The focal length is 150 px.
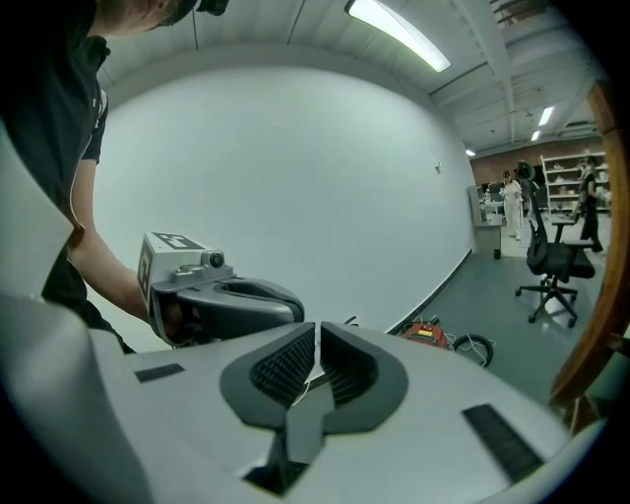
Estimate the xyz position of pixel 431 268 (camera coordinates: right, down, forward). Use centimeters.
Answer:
(107.6, 16.3, 115.1)

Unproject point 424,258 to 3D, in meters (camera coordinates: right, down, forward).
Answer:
(0.942, 0.068, 1.096)

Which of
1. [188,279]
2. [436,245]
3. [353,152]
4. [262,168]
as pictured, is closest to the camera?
[188,279]

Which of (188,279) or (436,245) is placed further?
(436,245)

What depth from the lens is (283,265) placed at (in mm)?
704

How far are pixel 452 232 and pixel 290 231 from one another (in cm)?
176.2

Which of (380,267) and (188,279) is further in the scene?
(380,267)

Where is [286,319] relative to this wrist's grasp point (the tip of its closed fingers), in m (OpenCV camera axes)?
(-0.012, -0.006, -0.012)

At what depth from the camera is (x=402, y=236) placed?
38.37 inches

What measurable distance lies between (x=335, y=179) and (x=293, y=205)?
0.285 meters

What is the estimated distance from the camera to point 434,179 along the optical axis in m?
1.142

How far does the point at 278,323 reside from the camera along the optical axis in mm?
93

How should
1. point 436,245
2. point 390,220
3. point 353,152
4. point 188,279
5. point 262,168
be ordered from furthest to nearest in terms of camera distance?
point 436,245, point 390,220, point 353,152, point 262,168, point 188,279

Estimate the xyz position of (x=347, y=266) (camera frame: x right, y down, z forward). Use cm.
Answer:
(19.0, 9.0, 82.6)

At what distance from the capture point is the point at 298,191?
0.711 m

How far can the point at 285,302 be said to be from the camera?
0.340 ft

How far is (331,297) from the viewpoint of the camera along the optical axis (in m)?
0.801

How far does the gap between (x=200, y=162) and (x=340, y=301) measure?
103.0 centimetres

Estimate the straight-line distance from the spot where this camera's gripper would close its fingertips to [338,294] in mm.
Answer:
749

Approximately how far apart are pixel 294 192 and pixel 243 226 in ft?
0.976

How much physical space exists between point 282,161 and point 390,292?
1063mm

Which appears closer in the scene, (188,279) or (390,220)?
(188,279)

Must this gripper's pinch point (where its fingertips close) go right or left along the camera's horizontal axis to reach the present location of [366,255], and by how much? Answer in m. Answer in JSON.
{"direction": "right", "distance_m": 0.323}

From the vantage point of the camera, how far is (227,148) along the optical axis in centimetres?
57.7

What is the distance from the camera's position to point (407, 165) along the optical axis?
38.77 inches

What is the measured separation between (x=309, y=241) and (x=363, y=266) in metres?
0.371

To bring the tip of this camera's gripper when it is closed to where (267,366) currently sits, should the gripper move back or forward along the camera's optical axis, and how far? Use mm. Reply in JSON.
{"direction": "back", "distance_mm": 49}
